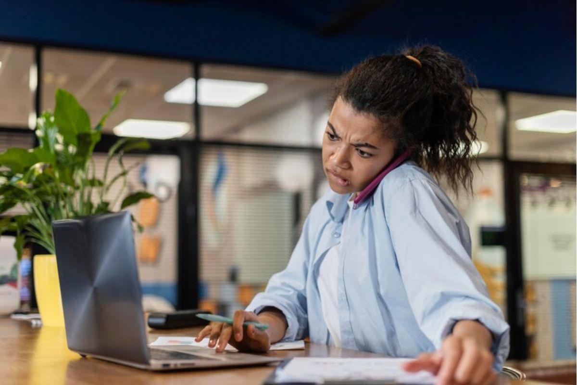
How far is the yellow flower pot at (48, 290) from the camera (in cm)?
215.8
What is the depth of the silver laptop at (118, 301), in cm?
117.8
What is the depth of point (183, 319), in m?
1.973
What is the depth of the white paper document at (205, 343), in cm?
150.2
